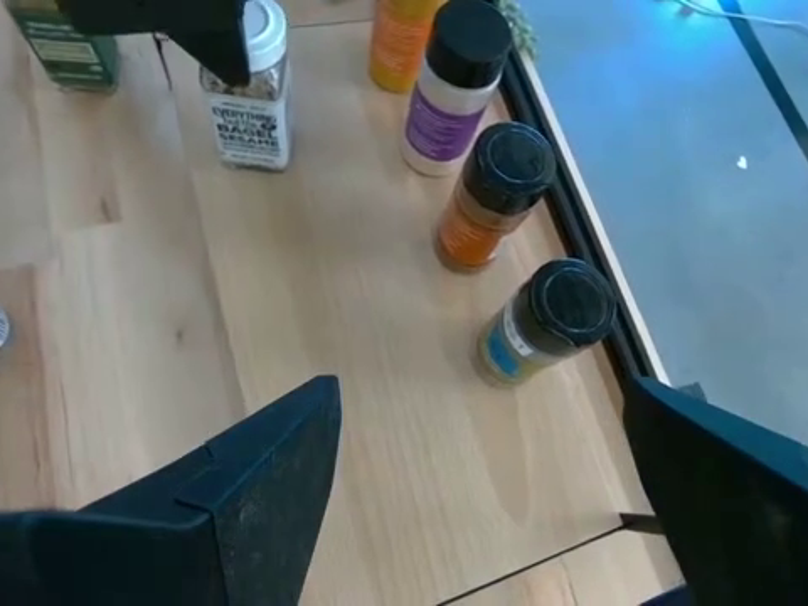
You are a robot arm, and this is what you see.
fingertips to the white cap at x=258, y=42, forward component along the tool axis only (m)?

0.197

